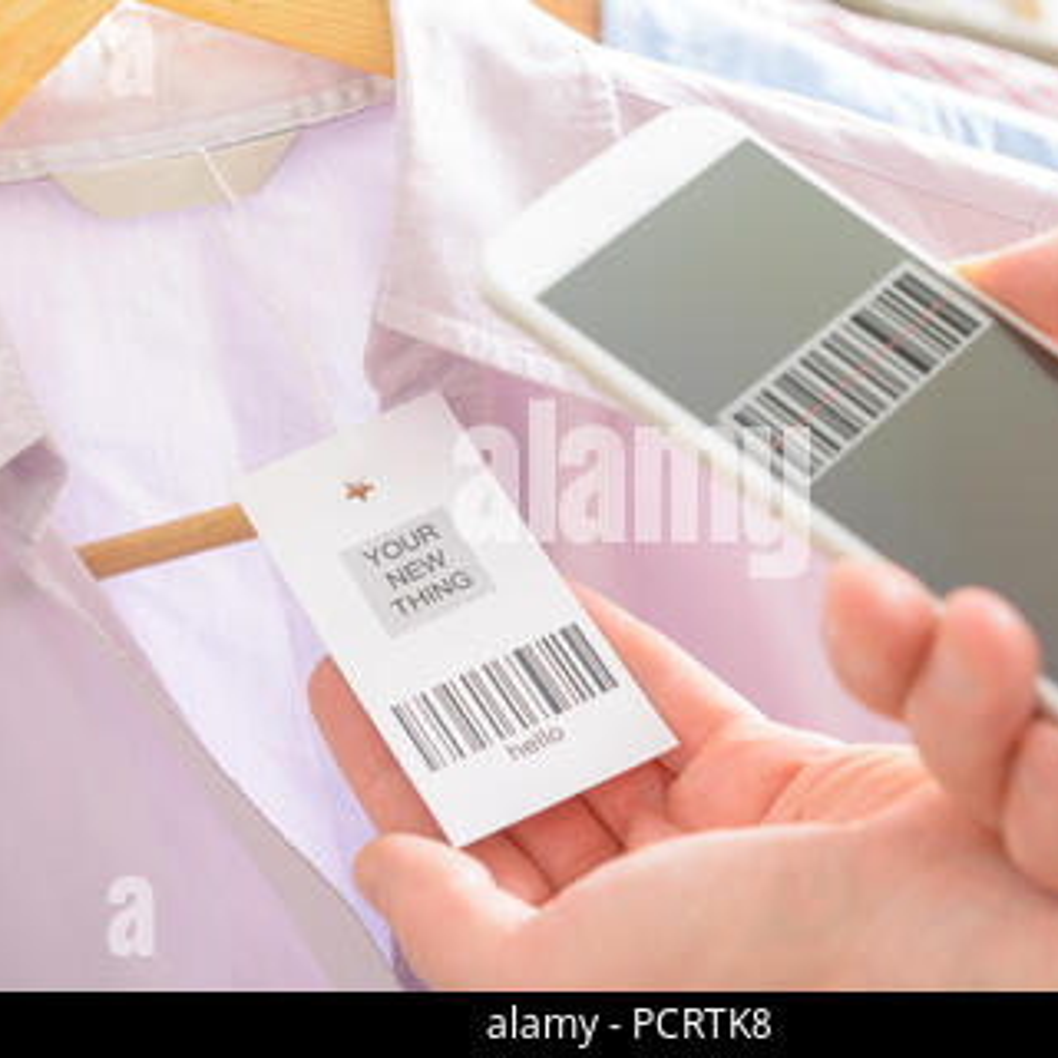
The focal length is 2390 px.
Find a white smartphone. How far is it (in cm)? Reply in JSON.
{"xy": [900, 414], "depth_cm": 38.7}
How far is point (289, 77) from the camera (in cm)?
47.1
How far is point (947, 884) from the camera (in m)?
0.374
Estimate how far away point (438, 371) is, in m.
0.458
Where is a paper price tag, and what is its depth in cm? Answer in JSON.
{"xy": [451, 619], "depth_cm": 43.5}
